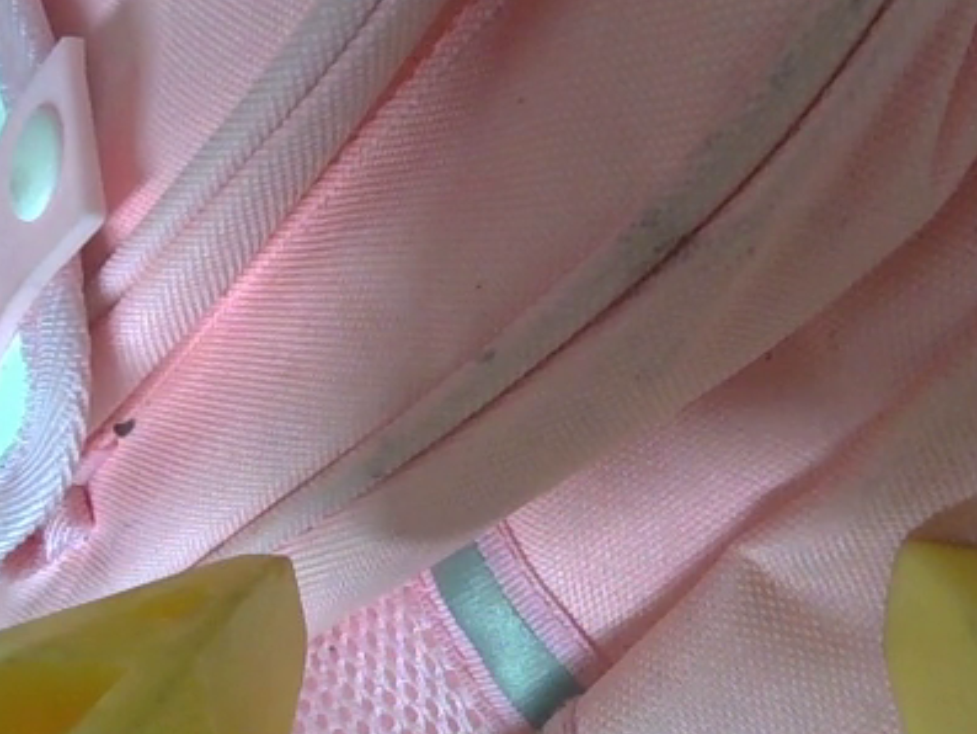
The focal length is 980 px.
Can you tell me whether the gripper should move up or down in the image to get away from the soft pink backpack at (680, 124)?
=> down
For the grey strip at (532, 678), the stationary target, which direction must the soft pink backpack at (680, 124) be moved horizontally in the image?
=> left
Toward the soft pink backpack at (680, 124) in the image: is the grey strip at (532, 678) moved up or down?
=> up
